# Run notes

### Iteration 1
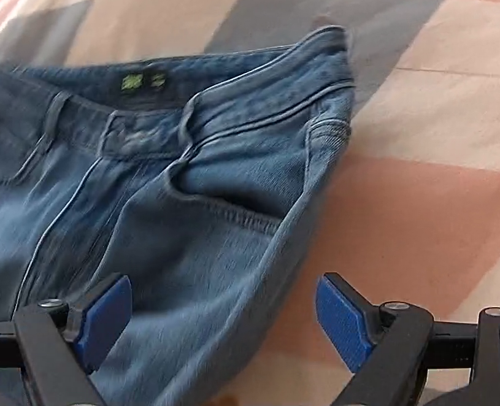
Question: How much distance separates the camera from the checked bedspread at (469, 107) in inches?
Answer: 9.9

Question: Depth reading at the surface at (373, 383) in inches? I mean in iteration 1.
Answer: 2.7


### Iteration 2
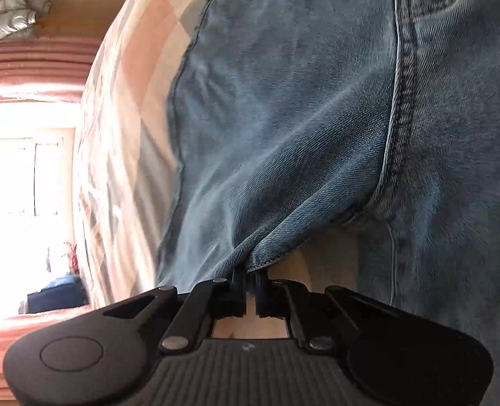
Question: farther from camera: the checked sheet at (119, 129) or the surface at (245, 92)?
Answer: checked sheet at (119, 129)

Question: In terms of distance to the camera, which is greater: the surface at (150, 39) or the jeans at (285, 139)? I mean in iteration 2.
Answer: surface at (150, 39)

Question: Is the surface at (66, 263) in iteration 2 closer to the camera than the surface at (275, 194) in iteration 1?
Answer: Nope

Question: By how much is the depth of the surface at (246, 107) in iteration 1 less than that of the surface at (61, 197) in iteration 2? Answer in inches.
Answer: 61.5

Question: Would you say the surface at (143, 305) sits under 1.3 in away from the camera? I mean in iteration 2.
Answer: Nope

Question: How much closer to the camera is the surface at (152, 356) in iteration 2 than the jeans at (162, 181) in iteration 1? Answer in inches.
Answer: 8.5

